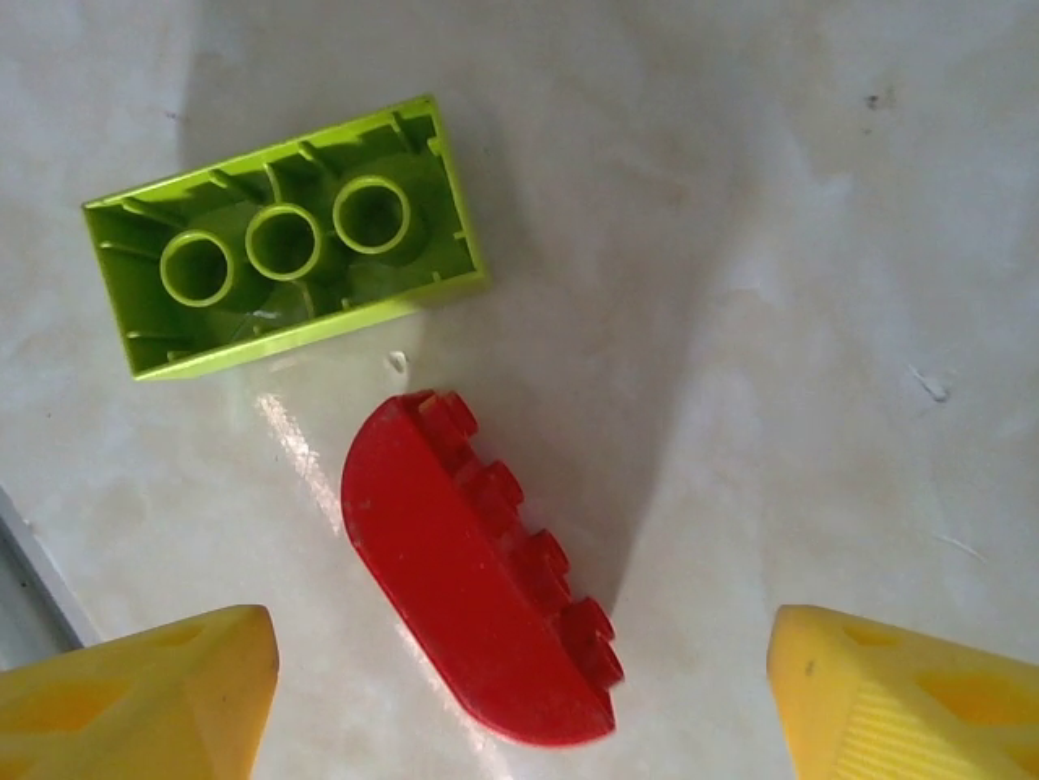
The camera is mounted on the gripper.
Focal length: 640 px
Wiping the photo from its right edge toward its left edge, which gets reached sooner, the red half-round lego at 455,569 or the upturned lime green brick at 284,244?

the red half-round lego

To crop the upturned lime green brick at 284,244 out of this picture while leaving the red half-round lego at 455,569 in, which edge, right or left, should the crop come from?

left

